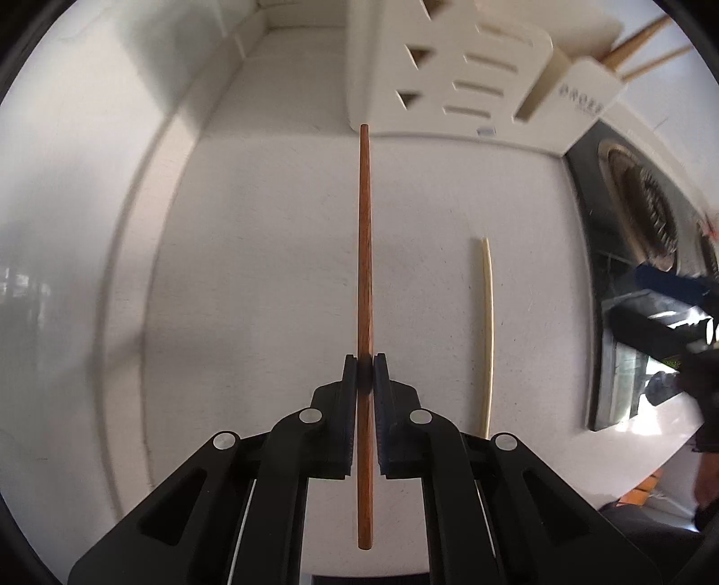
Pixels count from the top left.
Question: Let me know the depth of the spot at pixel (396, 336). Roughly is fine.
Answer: 16 cm

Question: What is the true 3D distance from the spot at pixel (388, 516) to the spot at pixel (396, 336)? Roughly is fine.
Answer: 12 cm

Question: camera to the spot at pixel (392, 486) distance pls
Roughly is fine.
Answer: 14 cm

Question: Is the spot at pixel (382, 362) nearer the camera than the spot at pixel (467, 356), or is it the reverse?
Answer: the spot at pixel (382, 362)

